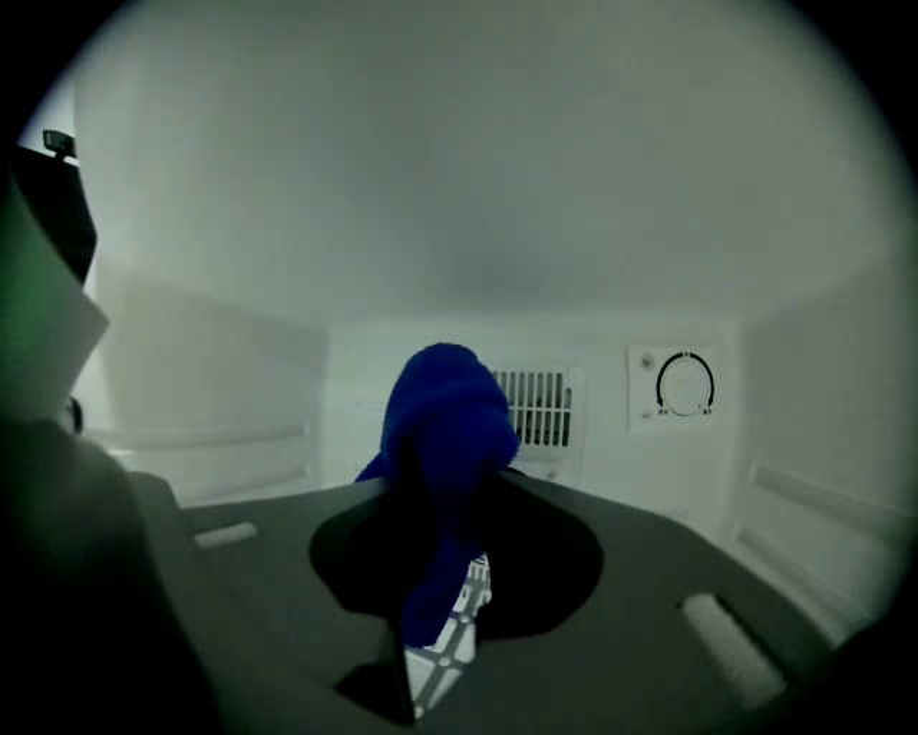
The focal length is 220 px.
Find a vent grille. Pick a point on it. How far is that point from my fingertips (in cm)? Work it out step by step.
Where the fingertips would meet: pixel (449, 464), depth: about 10.7 cm
Vent grille: pixel (540, 396), depth: about 13.2 cm
Forward = object depth - fingertip depth = 13.2 - 10.7 = 2.5 cm
Right of the fingertips: about 5.6 cm
Down from the fingertips: about -3.2 cm
Total distance = sqrt(forward^2 + right^2 + down^2) = sqrt(2.5^2 + 5.6^2 + (-3.2)^2) = 6.9 cm
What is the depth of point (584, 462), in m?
0.118
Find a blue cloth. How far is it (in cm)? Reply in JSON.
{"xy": [448, 429], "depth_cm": 7.7}
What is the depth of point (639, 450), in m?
0.107
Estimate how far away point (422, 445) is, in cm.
7.9
